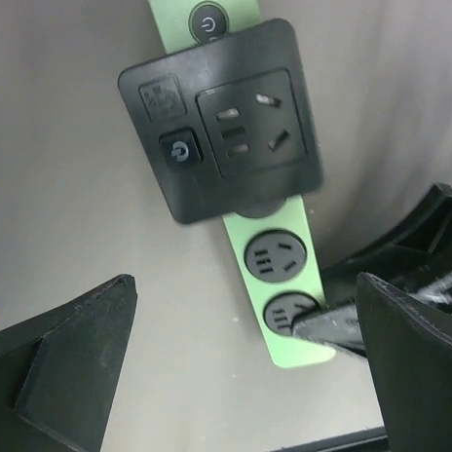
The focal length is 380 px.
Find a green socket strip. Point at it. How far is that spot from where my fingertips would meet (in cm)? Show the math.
Where the fingertips would meet: pixel (244, 283), depth ≈ 14.9 cm
Green socket strip: pixel (289, 353), depth ≈ 25.6 cm
Ahead = object depth - fingertip depth = 25.6 - 14.9 = 10.7 cm
Right of the fingertips ≈ 3.1 cm
Down from the fingertips ≈ 6.1 cm
Distance = √(ahead² + right² + down²) = √(10.7² + 3.1² + 6.1²) = 12.7 cm
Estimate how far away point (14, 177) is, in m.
0.19
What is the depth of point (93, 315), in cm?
11.0
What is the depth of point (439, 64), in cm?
25.6
